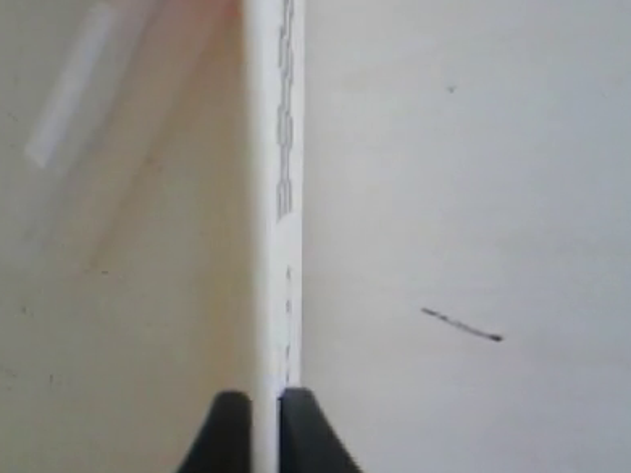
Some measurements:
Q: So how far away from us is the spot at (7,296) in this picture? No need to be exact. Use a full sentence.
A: Relative to the camera, the spot at (7,296) sits at a depth of 8 in.
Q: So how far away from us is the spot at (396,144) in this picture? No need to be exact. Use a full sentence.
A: Relative to the camera, the spot at (396,144) sits at a depth of 8 in.
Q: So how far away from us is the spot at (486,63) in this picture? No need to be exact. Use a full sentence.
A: Relative to the camera, the spot at (486,63) sits at a depth of 8 in.
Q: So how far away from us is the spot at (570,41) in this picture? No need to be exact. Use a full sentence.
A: Relative to the camera, the spot at (570,41) sits at a depth of 7 in.
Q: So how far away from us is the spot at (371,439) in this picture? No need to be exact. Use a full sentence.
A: Relative to the camera, the spot at (371,439) sits at a depth of 9 in.
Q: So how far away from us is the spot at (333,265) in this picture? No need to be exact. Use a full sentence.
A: Relative to the camera, the spot at (333,265) sits at a depth of 8 in.
